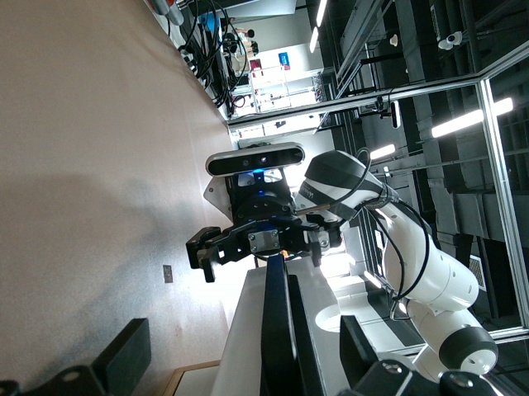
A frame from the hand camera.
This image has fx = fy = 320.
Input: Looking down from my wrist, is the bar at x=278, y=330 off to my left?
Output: Nope
